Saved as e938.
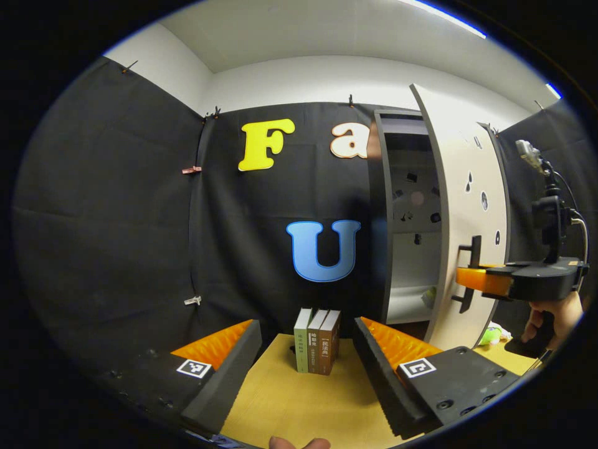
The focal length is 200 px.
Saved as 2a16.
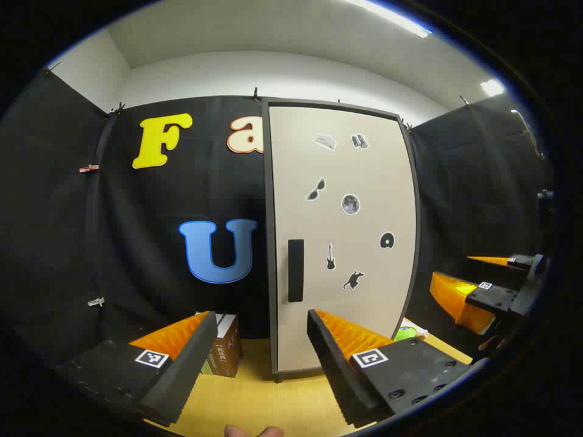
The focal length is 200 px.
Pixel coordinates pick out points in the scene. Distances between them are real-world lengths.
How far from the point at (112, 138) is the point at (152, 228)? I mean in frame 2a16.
Approximately 58.8 cm.

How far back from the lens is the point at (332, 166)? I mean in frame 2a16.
Approximately 39.8 cm.

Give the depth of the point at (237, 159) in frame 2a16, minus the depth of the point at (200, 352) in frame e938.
71.5 cm.

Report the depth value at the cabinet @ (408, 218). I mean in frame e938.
Approximately 70.4 cm.

